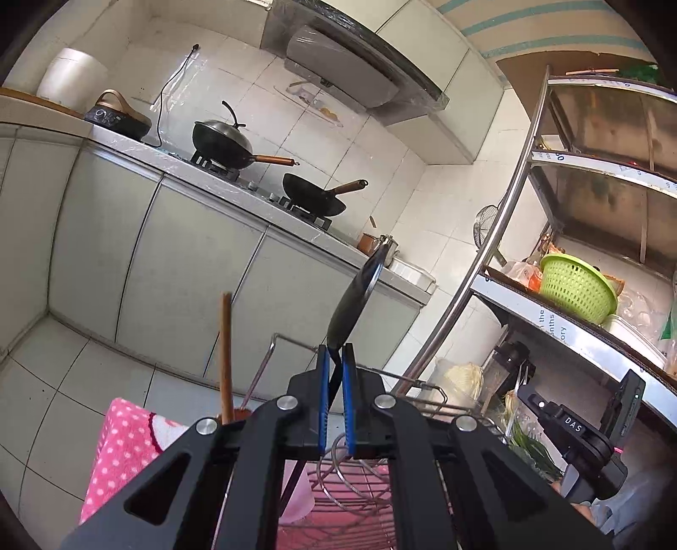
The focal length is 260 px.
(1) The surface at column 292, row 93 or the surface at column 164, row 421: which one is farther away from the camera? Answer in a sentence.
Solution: The more distant is the surface at column 292, row 93.
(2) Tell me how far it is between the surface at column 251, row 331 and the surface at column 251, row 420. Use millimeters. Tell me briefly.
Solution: Roughly 905 mm in a straight line.
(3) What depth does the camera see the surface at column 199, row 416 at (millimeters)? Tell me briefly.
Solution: Close to 793 mm.
